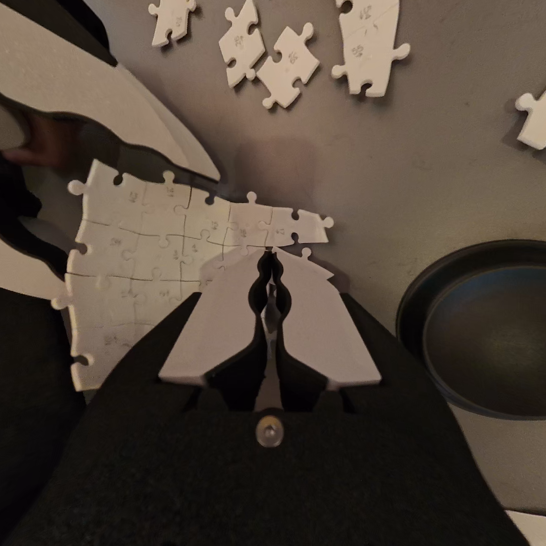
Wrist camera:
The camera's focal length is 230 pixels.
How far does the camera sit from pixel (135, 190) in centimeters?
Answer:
~10.8 centimetres
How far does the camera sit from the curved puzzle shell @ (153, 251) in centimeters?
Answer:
~11.5 centimetres
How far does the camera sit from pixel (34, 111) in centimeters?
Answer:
~8.5 centimetres
